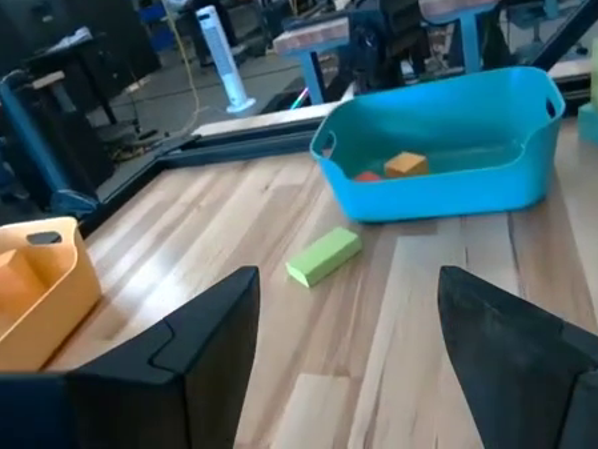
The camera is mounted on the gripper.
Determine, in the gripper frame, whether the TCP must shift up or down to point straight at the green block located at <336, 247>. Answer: down
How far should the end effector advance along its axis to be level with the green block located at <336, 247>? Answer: approx. 0.235 m
